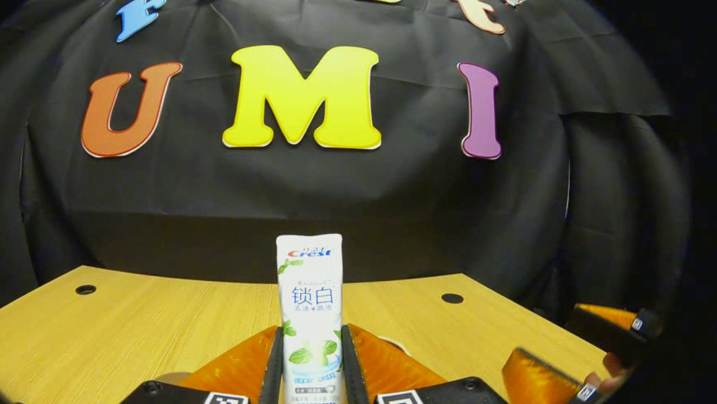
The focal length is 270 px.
The distance between the lens and the spot at pixel column 314, row 149 is 55 cm.
From the look of it, the spot at pixel column 464, row 243 is 66 cm from the camera.
The spot at pixel column 342, row 24 is at a depth of 54 cm.
For the spot at pixel column 402, row 322 versus the spot at pixel column 329, row 320, the deeper object is the spot at pixel column 402, row 322.
